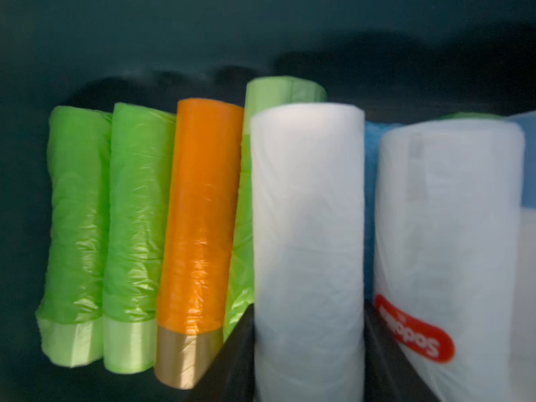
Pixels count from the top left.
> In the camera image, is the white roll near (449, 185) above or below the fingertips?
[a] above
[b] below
a
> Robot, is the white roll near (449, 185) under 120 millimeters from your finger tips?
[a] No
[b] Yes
b
